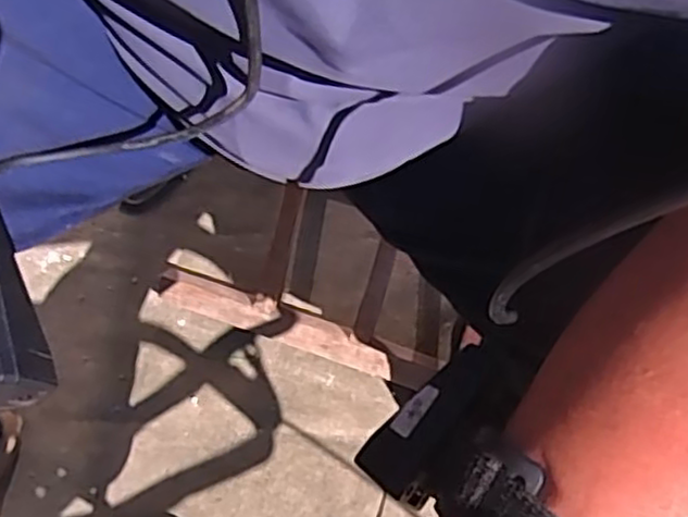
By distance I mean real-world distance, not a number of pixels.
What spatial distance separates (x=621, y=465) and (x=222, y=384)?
21.00 inches

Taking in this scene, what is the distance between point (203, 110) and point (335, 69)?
9.7 centimetres

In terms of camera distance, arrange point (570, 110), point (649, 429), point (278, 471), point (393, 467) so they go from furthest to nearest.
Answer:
1. point (278, 471)
2. point (570, 110)
3. point (393, 467)
4. point (649, 429)

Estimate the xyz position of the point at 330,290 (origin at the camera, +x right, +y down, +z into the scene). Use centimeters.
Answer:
(-1.5, 3.3, 78.4)

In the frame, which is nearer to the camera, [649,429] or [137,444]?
[649,429]

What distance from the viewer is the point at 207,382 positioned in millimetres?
722

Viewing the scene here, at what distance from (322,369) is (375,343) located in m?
0.059

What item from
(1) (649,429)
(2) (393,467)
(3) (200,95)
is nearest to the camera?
(1) (649,429)

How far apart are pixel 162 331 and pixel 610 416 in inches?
22.13

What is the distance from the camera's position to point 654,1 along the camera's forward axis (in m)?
0.210

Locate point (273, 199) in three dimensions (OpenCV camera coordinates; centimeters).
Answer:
(-8.2, -6.6, 85.9)

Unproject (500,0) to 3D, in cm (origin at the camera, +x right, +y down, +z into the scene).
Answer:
(4.8, -7.9, 24.1)

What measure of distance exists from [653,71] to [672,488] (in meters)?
0.229

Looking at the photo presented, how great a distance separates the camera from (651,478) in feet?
0.763

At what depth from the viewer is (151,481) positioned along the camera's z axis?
2.196 ft

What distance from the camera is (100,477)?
672 mm

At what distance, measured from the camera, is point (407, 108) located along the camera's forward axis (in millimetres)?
332

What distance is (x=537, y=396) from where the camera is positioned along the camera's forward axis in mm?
274

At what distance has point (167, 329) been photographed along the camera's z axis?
737 millimetres

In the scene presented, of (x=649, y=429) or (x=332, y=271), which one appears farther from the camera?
(x=332, y=271)

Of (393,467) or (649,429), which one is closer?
(649,429)

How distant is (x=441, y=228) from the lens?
0.428 meters
